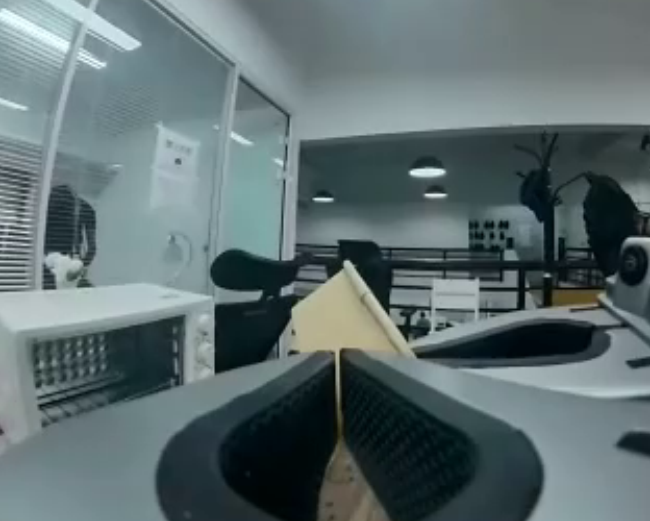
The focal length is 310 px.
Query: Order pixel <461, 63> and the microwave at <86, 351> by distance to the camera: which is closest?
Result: microwave at <86, 351>
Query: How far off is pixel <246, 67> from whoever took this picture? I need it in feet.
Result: 6.4
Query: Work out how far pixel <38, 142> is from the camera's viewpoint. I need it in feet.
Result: 2.9
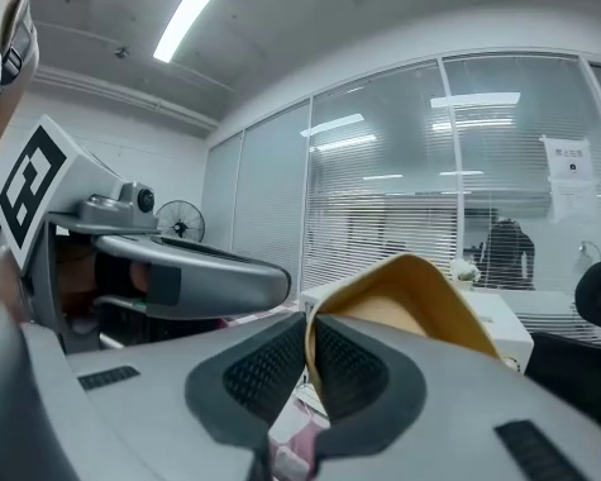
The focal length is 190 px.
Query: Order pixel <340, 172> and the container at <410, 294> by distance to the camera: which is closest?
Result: container at <410, 294>
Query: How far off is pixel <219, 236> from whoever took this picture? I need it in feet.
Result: 8.1
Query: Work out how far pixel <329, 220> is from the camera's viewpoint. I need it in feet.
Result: 4.4
